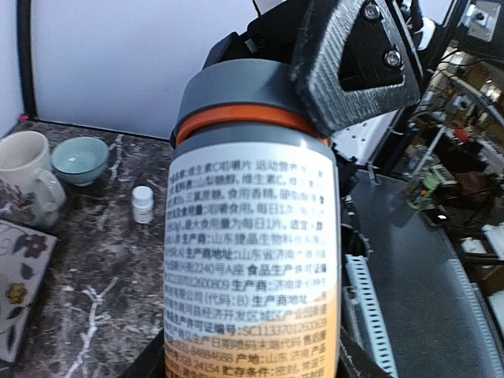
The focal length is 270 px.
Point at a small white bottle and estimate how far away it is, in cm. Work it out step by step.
Pixel: (142, 201)
Endpoints: (132, 204), (153, 204)
Apparent size = 153 - 132 = 21 px
True size ≈ 3.3 cm
Distance = focal length × true size / apparent size = 270 × 3.3 / 21 = 42.4 cm
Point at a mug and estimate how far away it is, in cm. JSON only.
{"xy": [32, 194], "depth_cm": 29.4}
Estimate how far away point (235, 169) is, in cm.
6.3
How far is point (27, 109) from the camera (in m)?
0.557
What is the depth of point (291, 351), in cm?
5.6
